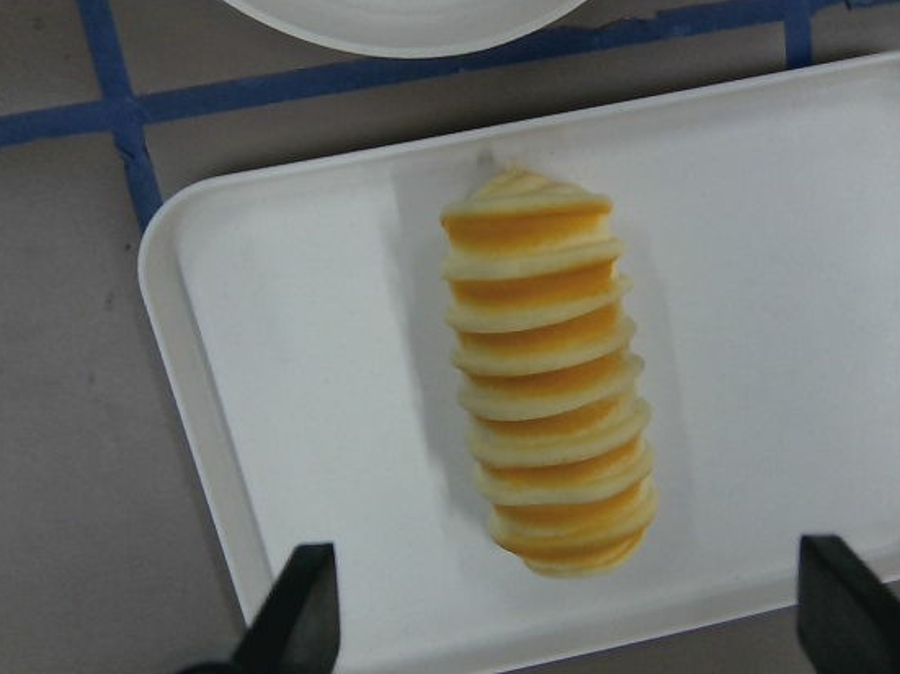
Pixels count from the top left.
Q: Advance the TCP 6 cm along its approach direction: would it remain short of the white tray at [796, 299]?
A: Yep
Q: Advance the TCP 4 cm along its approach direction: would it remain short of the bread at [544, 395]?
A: Yep
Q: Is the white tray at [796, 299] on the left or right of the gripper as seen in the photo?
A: Right
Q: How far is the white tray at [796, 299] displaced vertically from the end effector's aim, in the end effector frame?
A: Up 3.5 cm
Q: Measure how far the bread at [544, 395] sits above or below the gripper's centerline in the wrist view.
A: Up 0.9 cm
